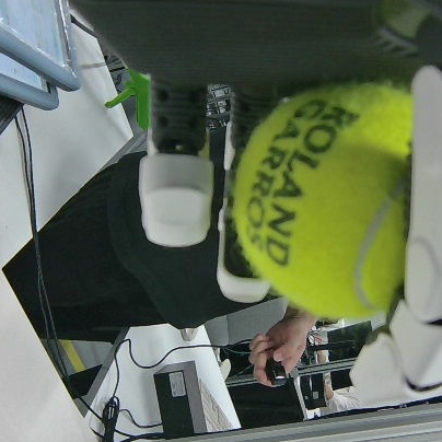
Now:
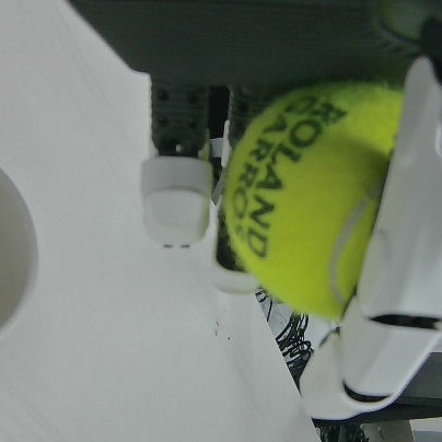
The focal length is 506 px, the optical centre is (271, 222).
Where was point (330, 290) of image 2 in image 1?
moved
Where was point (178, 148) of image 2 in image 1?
moved
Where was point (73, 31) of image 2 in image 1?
out of view
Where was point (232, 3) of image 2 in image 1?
on the gripper
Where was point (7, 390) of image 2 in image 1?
out of view
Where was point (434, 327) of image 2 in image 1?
on the gripper
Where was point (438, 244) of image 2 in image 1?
moved
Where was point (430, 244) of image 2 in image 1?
moved
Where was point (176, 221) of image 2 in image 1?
moved
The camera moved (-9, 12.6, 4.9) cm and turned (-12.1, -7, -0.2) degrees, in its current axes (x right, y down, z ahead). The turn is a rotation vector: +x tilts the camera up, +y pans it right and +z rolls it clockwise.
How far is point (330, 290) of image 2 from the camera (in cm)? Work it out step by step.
Match in image 1: it moved, so can't triangulate
Estimated depth ~ 10.6 cm
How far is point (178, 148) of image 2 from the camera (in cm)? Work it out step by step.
Match in image 1: it moved, so can't triangulate
Estimated depth ~ 13.2 cm
